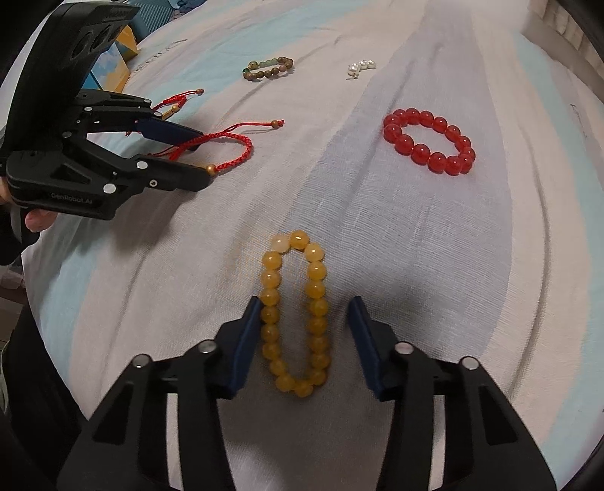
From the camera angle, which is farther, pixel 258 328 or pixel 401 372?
pixel 258 328

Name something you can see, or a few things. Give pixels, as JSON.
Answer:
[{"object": "yellow bead bracelet", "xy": [296, 314]}]

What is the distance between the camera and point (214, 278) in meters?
0.123

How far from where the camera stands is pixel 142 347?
0.115 metres

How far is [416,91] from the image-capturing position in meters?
0.176

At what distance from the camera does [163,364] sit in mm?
69

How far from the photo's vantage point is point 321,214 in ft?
0.431

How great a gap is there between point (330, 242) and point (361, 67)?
8.19 inches

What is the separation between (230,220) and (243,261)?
27 millimetres

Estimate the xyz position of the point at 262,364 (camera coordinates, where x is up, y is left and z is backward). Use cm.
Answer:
(-6.2, 2.4, -10.8)

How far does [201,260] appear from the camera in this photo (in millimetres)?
127

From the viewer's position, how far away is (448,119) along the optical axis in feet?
0.523

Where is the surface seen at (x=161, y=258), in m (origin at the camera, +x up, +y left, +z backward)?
(-0.008, 0.096, -0.131)

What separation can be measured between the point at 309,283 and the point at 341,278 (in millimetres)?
17

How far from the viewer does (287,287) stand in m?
0.120

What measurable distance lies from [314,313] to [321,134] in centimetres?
12.1

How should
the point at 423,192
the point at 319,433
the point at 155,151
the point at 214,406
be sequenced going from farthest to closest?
the point at 155,151
the point at 423,192
the point at 319,433
the point at 214,406
